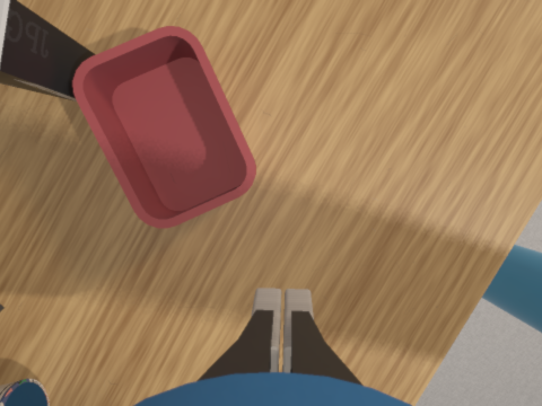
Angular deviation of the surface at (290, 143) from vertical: 90°
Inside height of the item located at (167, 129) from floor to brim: 2.7 cm
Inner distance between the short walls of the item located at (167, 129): 6.5 cm
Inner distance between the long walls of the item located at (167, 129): 4.5 cm
